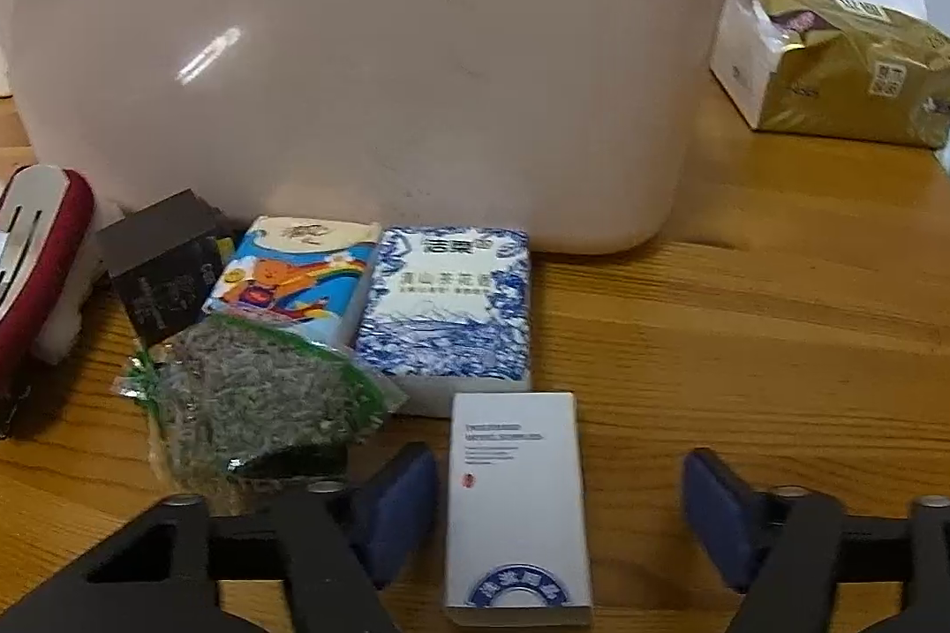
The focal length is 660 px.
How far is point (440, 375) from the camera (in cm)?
16.8
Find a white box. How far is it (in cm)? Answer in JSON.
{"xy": [518, 559], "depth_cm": 13.8}
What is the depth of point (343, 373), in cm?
14.6
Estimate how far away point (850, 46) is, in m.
0.300
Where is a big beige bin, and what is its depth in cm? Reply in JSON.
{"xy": [386, 44], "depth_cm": 16.8}
